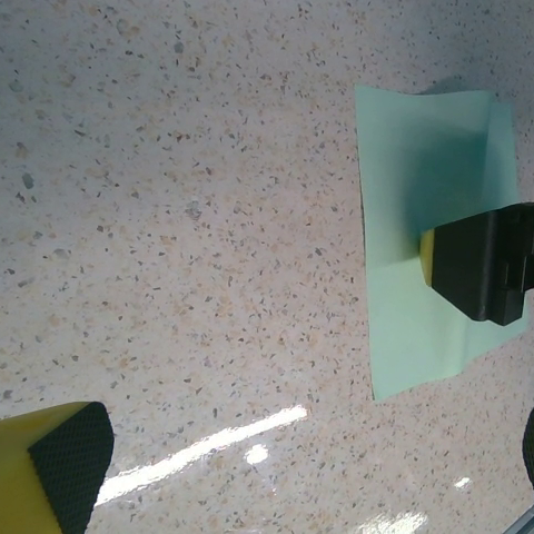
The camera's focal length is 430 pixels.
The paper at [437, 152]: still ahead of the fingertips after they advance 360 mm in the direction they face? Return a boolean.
false
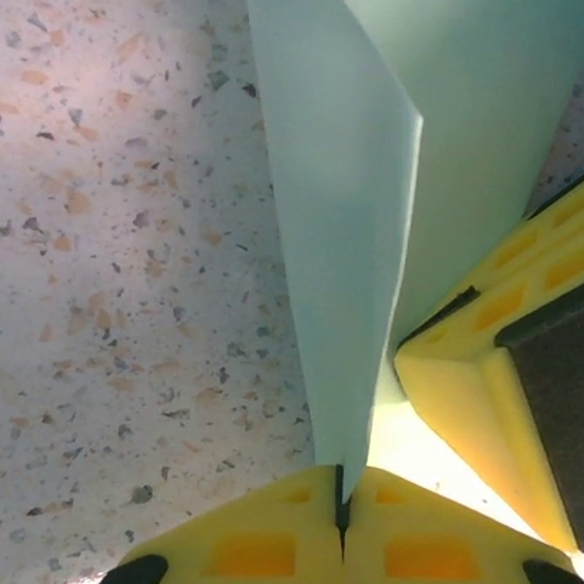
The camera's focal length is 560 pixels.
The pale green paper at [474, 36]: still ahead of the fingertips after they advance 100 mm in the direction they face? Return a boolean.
false
